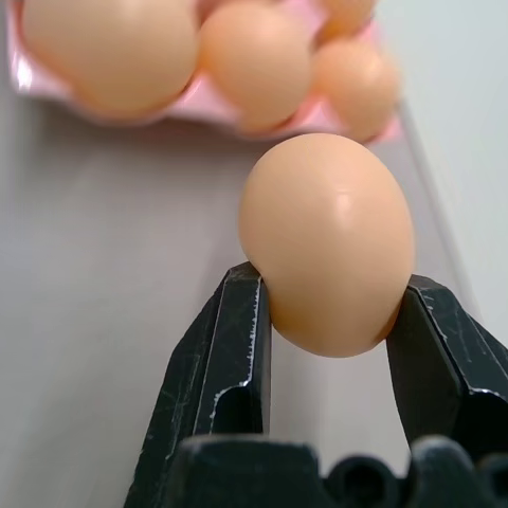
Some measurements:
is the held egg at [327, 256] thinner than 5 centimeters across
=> Yes
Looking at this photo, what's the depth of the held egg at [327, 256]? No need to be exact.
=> 8 centimeters
